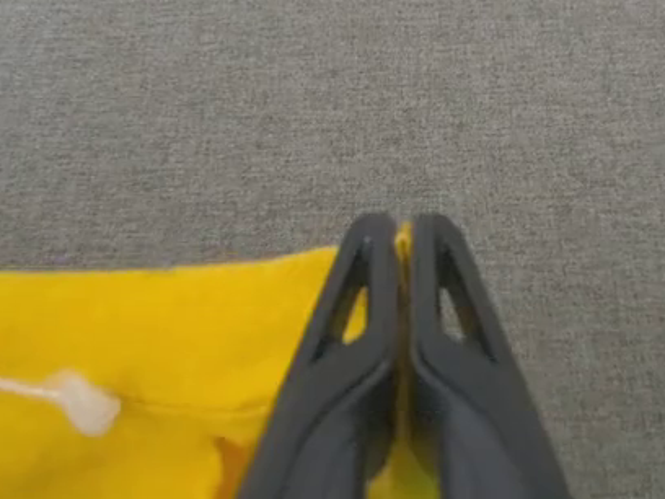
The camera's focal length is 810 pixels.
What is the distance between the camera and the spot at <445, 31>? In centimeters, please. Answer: I'd estimate 24.6cm.
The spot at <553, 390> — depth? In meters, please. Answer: 0.195m from the camera.
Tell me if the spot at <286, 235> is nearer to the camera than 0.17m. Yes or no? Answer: No
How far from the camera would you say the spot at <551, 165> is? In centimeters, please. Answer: It's about 22.1cm away.
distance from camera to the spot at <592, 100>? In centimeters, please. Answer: It's about 22.9cm away.
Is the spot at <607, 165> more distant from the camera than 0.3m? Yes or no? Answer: No
